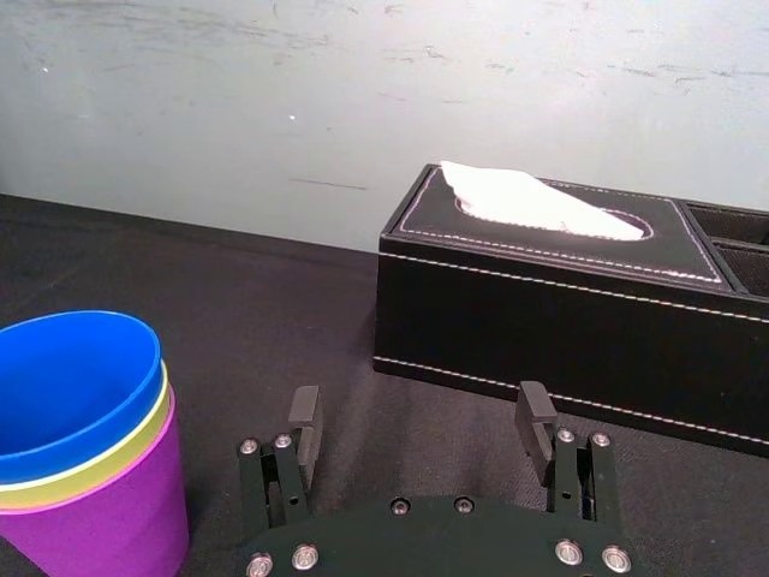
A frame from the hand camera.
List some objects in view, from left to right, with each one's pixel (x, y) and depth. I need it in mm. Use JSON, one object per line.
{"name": "blue plastic cup", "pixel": [73, 385], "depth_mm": 177}
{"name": "yellow plastic cup", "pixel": [96, 471], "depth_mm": 130}
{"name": "purple plastic cup", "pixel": [133, 524], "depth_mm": 152}
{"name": "white tissue", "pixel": [506, 196], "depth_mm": 273}
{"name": "black leather tissue box", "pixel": [666, 332], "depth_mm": 230}

